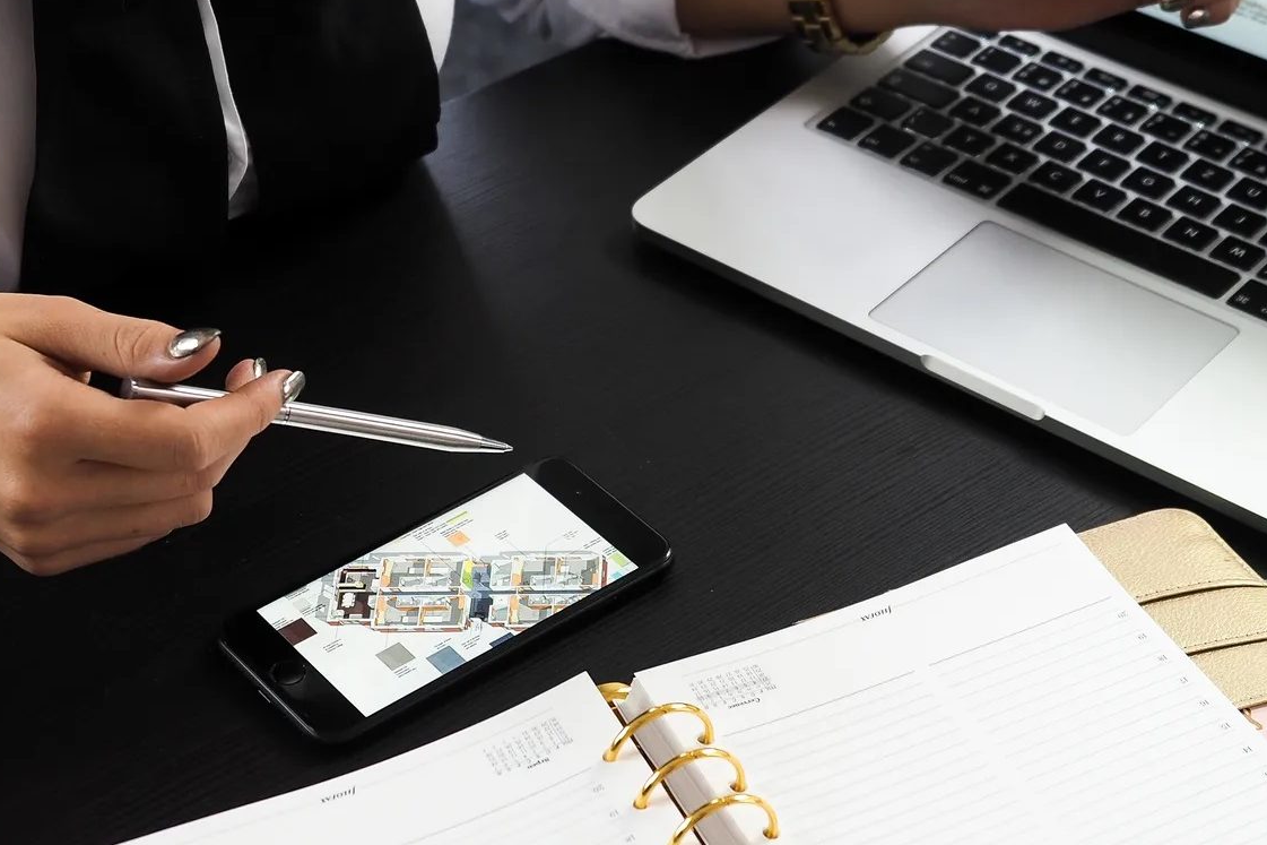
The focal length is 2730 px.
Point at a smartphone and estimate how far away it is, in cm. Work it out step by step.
Pixel: (445, 602)
Opposite edges: (254, 680), (636, 519)
Size in pixels = √((636 − 254)² + (680 − 519)²) = 415 px
Physical size ≈ 12.2 cm
Depth = focal length × physical size / size in pixels = 2730 × 12.2 / 415 = 80.3 cm
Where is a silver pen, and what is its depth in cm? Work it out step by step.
Pixel: (337, 422)
Opposite edges: (124, 382), (510, 448)
Size in pixels = √((510 − 124)² + (448 − 382)²) = 392 px
Physical size ≈ 11.8 cm
Depth = focal length × physical size / size in pixels = 2730 × 11.8 / 392 = 82.2 cm
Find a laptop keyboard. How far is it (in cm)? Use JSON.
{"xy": [1226, 213], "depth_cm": 94.5}
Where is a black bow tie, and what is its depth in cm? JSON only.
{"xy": [266, 0], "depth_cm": 91.4}
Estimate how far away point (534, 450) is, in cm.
86.2
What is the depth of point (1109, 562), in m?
0.810
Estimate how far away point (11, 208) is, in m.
0.902
